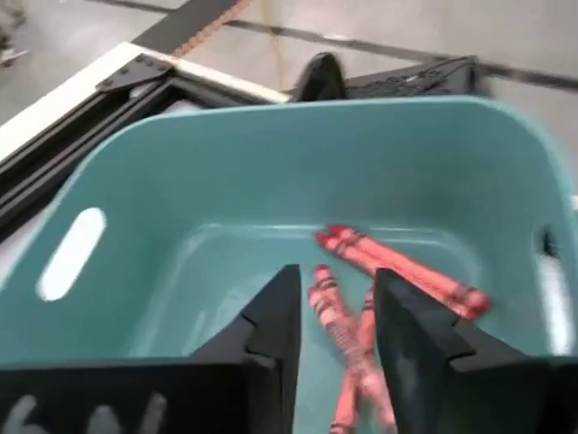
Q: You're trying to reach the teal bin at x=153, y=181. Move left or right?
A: The lateral correction needed for the teal bin at x=153, y=181 is to the left.
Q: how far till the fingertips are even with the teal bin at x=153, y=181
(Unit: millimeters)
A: Along the tool axis, the teal bin at x=153, y=181 sits beyond the tool tip by 110mm.
